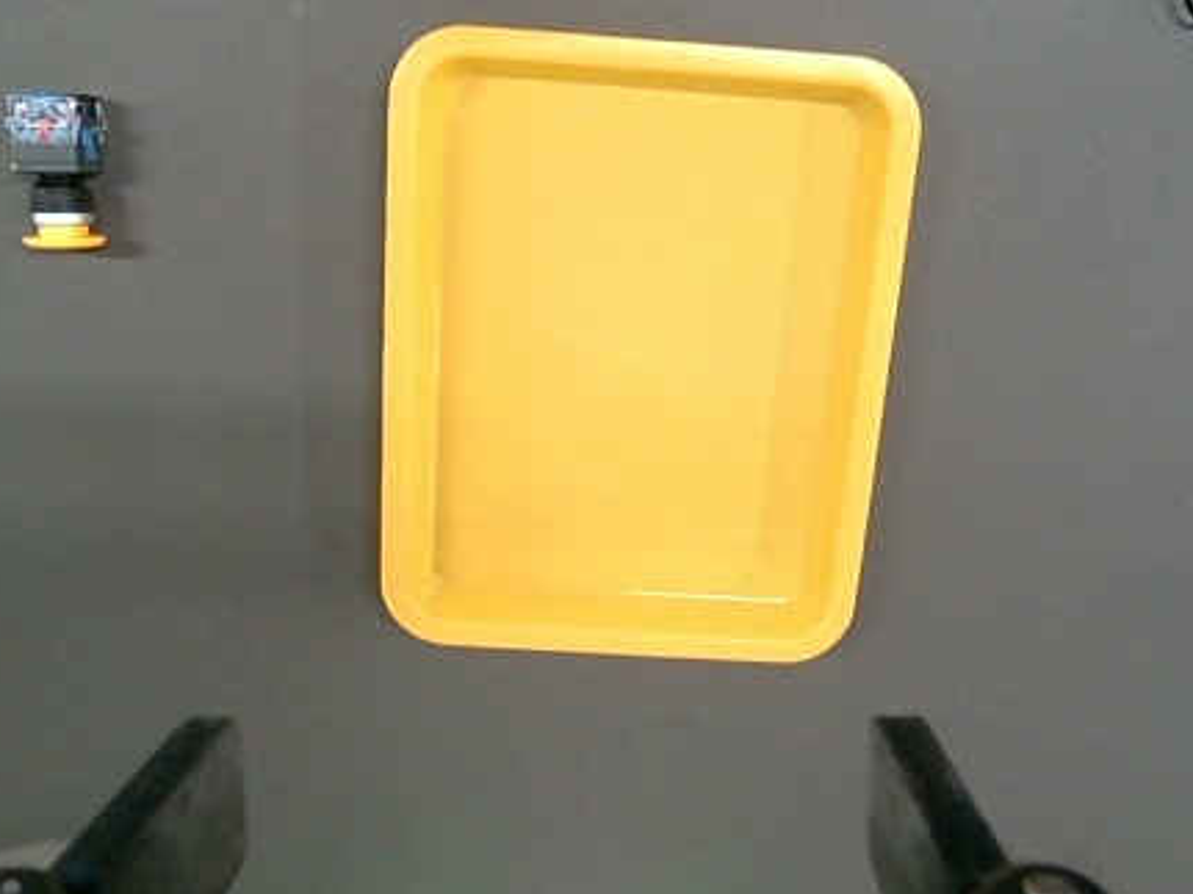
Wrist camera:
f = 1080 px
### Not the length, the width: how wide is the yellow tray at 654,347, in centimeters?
26.7 cm

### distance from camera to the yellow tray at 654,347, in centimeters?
58.8 cm

